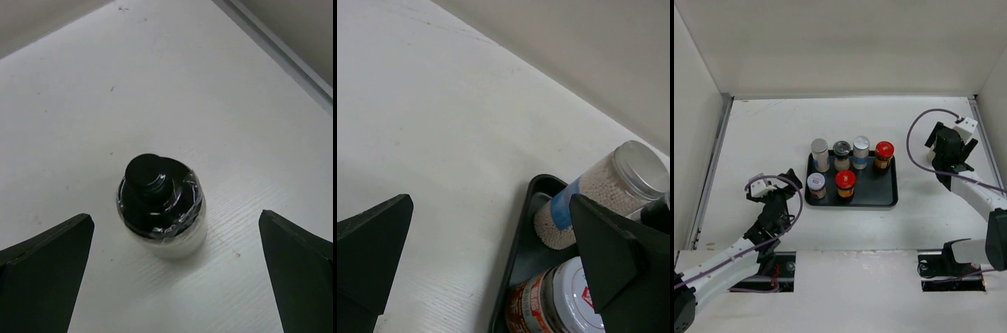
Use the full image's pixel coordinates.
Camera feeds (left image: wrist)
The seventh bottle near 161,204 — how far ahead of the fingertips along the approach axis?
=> Approx. 23 mm
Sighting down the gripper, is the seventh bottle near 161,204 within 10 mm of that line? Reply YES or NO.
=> NO
